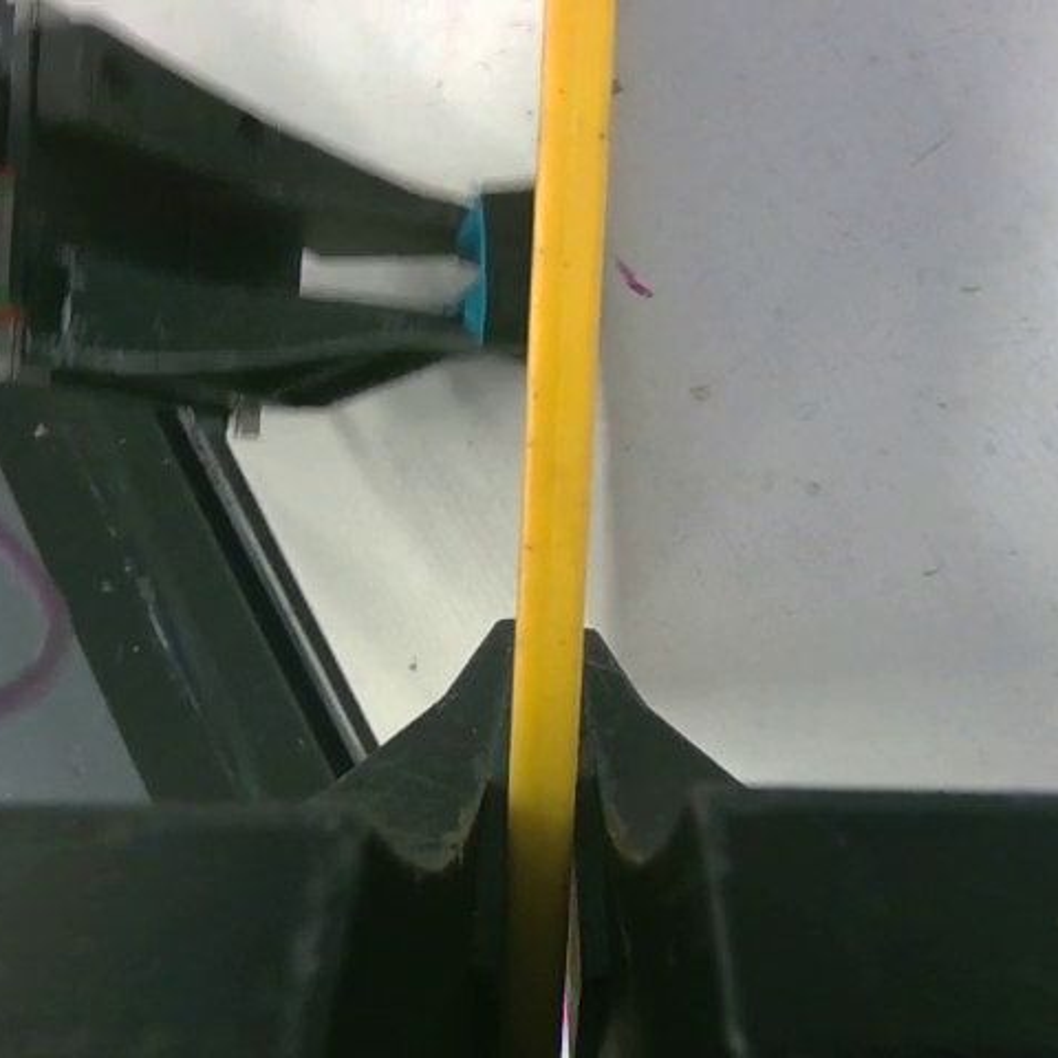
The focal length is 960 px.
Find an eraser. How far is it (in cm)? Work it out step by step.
Location: (499, 272)
Opposite edges: (494, 190), (494, 349)
Span in pixels = 349 − 190 = 159 px
Real span ≈ 3.9 cm
Depth = focal length × real span ÷ span in pixels = 960 × 3.9 ÷ 159 = 23.5 cm
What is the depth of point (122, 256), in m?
0.214
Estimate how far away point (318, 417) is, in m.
0.374
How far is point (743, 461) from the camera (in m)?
0.276
